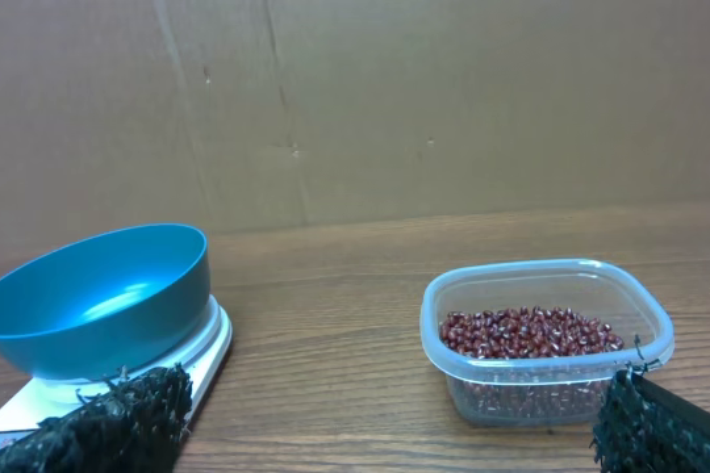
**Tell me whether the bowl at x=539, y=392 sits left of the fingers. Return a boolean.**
False

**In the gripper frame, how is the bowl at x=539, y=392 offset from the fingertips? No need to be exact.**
9 centimetres to the right, 13 centimetres down, 13 centimetres forward.

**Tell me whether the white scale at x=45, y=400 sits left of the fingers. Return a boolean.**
True

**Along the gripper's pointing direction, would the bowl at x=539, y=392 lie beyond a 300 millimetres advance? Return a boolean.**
False

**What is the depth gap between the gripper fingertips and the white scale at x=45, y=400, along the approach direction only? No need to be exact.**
17 centimetres.

